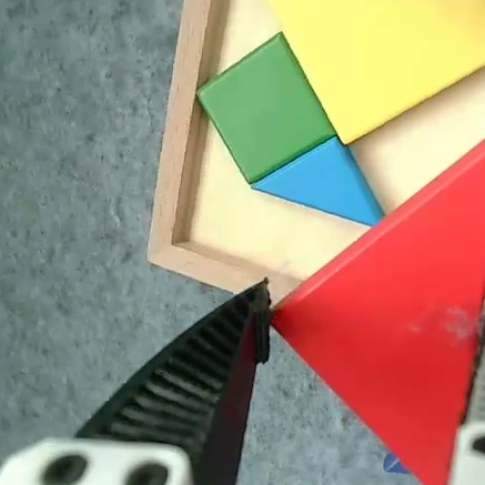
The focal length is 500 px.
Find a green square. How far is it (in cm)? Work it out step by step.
Position in the image: (263, 107)
Edge pixels: (238, 62), (294, 158)
Size in pixels = √((294 - 238)² + (158 - 62)²) = 111 px
Real size ≈ 3.5 cm
Distance from the camera = focal length · real size / size in pixels = 500 · 3.5 / 111 = 15.8 cm
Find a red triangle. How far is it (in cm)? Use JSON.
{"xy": [384, 322], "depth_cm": 12.1}
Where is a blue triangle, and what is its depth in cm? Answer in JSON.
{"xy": [324, 179], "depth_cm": 16.0}
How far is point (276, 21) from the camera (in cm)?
16.0
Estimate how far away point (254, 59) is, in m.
0.157
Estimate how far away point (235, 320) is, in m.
0.113
